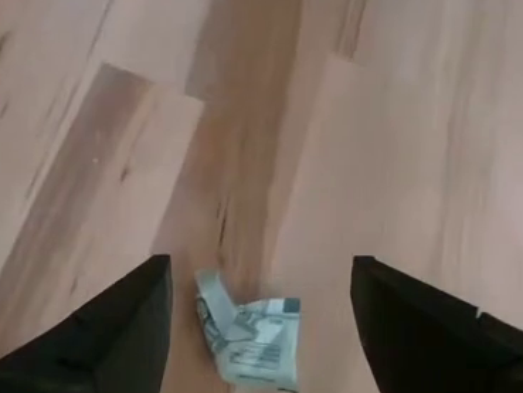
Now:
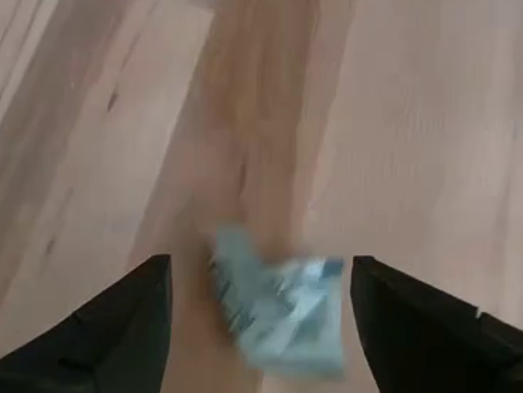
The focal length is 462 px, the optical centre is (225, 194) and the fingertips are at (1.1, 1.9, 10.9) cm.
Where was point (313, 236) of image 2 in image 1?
[278, 280]
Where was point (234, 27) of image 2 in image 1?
[220, 114]
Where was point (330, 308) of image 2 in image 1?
[289, 335]
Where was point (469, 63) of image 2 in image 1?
[411, 140]
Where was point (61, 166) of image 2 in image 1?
[85, 224]
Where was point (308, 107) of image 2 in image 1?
[277, 176]
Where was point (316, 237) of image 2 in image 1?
[280, 281]
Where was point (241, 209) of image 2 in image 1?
[221, 256]
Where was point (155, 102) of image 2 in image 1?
[157, 174]
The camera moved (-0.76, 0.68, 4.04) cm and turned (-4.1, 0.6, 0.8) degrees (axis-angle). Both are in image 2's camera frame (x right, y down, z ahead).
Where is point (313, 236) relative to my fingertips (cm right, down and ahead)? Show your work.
Match in image 1: (278, 280)
Lens distortion: small
Corrected for the turn = (278, 280) rotated by (4.1, -0.6, -0.8) degrees = (274, 245)
Disparity in x = 274 − 313 = -39 px
Pixels from centre = 274 − 225 = 49 px
Depth = (focal length × move right − pixels from centre × move ahead) / disparity = (462 × (-0.76) − 49 × 4.04) / (-39) = (-351.12 − 197.96) / (-39) = -549.08 / (-39) = 14.1 cm
Right of the camera = (x − centre x) × depth / focal length = (313 − 225) × 14.1 / 462 = 2.7 cm
Down from the camera = (y − centre y) × depth / focal length = (236 − 194) × 14.1 / 462 = 1.3 cm
Offset = (right, down, depth) − fingertips = (2.7, 1.3, 14.1) − (1.1, 1.9, 10.9) = (1.6, -0.6, 3.2) cm
Would closing now pinch that exact spot? no
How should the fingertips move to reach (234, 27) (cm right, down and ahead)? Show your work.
Match in image 1: (220, 114)
Lens distortion: small
Corrected for the turn = (220, 114) rotated by (4.1, -0.6, -0.8) degrees = (214, 80)
Disparity in y = 80 − 27 = 53 px
Pixels from centre = 80 − 194 = -114 px
Depth = (focal length × move down − pixels from centre × move ahead) / disparity = (462 × 0.68 − (-114) × 4.04) / 53 = (314.16 − (-460.56)) / 53 = 774.72 / 53 = 14.6 cm
Right of the camera = (x − centre x) × depth / focal length = (234 − 225) × 14.6 / 462 = 0.3 cm
Down from the camera = (y − centre y) × depth / focal length = (27 − 194) × 14.6 / 462 = -5.3 cm
Offset = (right, down, depth) − fingertips = (0.3, -5.3, 14.6) − (1.1, 1.9, 10.9) = (-0.8, -7.2, 3.7) cm
Would closing now pinch that exact spot? no
